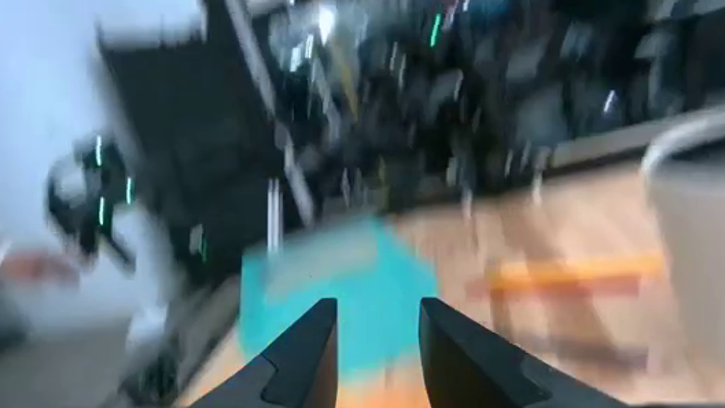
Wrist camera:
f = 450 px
Q: I need to center on the white pot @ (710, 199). Shift left or right?
A: Right
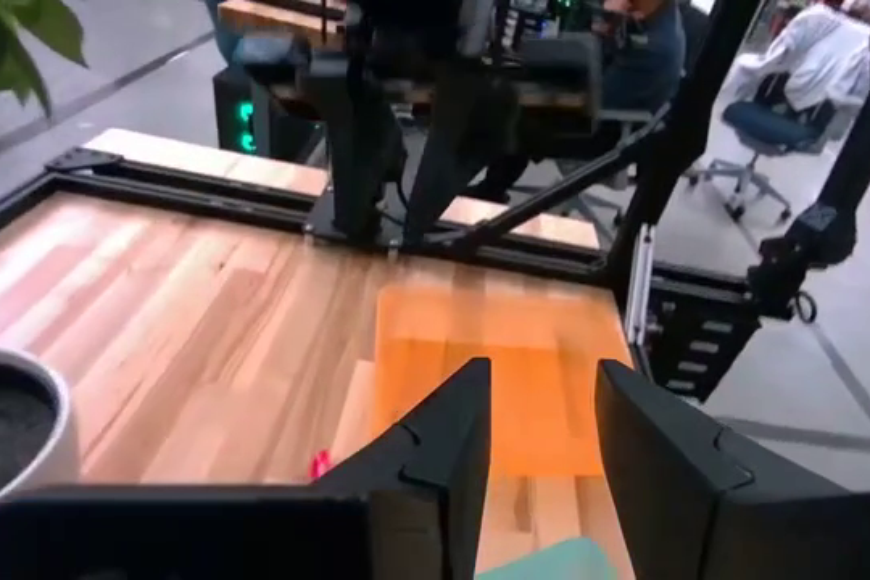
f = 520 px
Q: I need to center on the white plant pot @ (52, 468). Shift left or right?
A: Left
